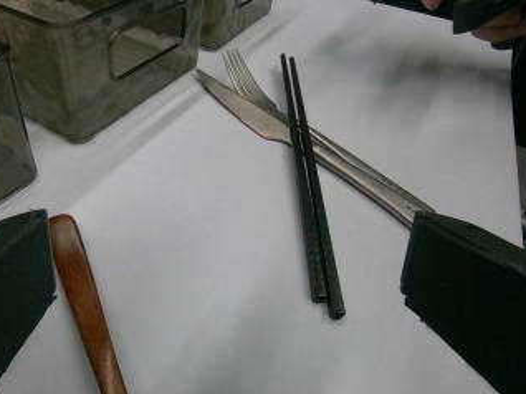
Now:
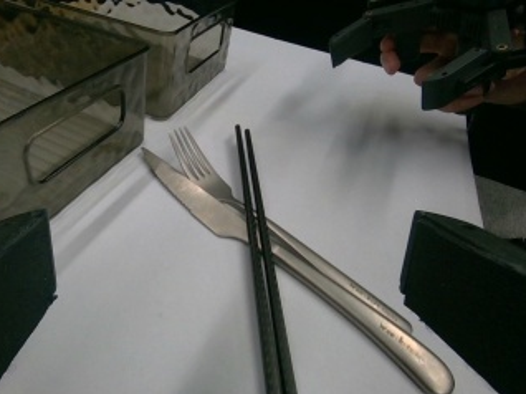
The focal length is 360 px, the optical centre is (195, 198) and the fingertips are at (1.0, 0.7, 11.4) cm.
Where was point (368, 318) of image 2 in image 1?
[396, 201]
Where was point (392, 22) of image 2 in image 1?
out of view
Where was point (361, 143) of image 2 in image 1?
[398, 76]
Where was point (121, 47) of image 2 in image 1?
out of view
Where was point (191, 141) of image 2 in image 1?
[241, 63]
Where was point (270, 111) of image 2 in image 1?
[312, 48]
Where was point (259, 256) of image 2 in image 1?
[302, 155]
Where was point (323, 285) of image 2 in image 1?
[357, 176]
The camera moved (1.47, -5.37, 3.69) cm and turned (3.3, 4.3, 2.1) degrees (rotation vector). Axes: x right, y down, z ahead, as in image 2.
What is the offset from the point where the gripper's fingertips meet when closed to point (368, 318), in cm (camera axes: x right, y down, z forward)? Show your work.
Match in image 1: (396, 201)
Lens distortion: small
Without the rotation = (396, 201) rotated by (-3.3, -4.3, -2.1) degrees = (363, 215)
Parallax in y = 215 - 318 = -103 px
Pixels from centre = 215 - 198 = 17 px
Depth = (focal length · move down - pixels from centre · move ahead) / parallax = (360 · (-5.37) - 17 · 3.69) / (-103) = (-1933.2 - 62.73) / (-103) = -1995.93 / (-103) = 19.4 cm
Right of the camera = (x - centre x) · depth / focal length = (368 - 195) · 19.4 / 360 = 9.3 cm
Down from the camera = (y - centre y) · depth / focal length = (318 - 198) · 19.4 / 360 = 6.5 cm
Offset = (right, down, depth) - fingertips = (9.3, 6.5, 19.4) - (1.0, 0.7, 11.4) = (8.3, 5.8, 8.0) cm
Is that point where the fingertips would close? no
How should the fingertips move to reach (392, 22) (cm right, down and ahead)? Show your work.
Match in image 1: out of view, so can't triangulate
Depth ≈ 27.7 cm
Right of the camera ≈ 15.3 cm
Down from the camera ≈ -13.7 cm
Offset = (right, down, depth) - fingertips = (15.3, -13.7, 27.7) - (1.0, 0.7, 11.4) = (14.3, -14.4, 16.3) cm
Is that point where the fingertips would close? no
